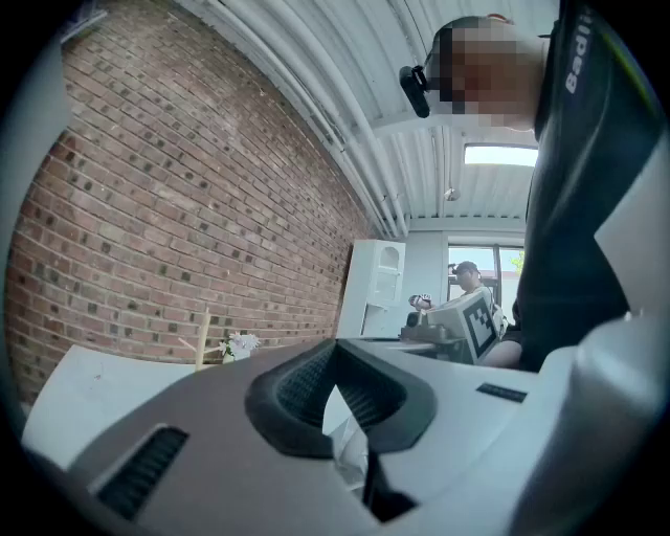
If I'm looking through this camera, how far away is the point at (454, 339)? (Unit: centimetres) Just the number.
Answer:
12.5
How distant is the point at (456, 348) from the point at (400, 258)? (Unit: centimetres) Just the number.
Answer:
153.1
Which is nearer in depth, the point at (446, 208) or the point at (400, 258)?
Answer:
point at (400, 258)
Which is farther from the spot the photo was taken from, the point at (456, 348) or the point at (357, 196)?
Answer:
point at (357, 196)
Give me the depth of the point at (195, 239). (Unit: centimetres) Just the number.
Answer:
56.1
Find the distance between the point at (454, 339) and the point at (448, 324). (Unit: centimetres) Just the number.
Answer:
1.9
How far away does the point at (448, 324) sit from the point where this was shot? (Unit: centimetres) Just the number.
Answer:
14.0
